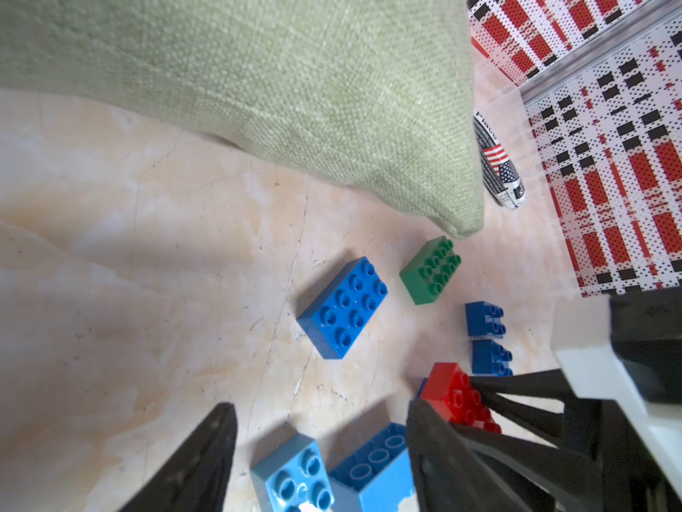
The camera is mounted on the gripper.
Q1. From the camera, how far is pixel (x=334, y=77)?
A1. Roughly 10.2 centimeters.

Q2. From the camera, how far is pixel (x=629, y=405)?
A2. Roughly 12.0 centimeters.

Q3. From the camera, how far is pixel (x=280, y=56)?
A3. Roughly 9.1 centimeters.

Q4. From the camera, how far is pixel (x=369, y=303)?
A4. Roughly 20.4 centimeters.

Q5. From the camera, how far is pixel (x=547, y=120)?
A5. Roughly 69.9 centimeters.

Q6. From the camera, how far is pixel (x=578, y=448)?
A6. Roughly 19.7 centimeters.

